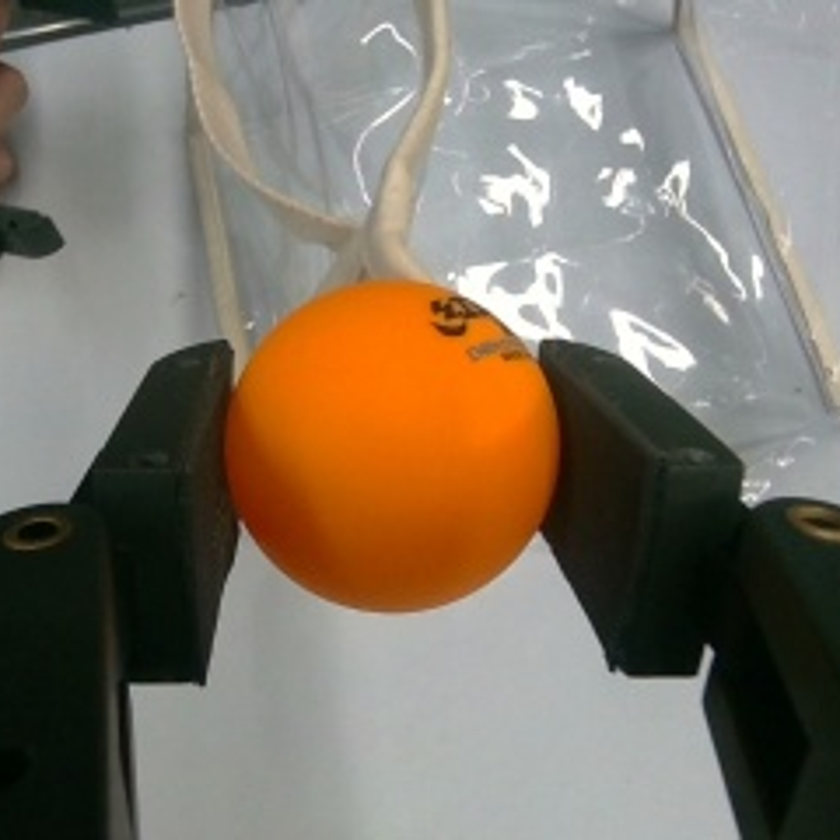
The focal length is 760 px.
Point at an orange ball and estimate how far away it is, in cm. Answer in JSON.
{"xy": [390, 432], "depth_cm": 8.9}
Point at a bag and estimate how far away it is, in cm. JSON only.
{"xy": [680, 176], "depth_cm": 34.0}
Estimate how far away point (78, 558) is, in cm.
7.1
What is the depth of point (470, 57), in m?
0.363
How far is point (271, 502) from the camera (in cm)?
9.5
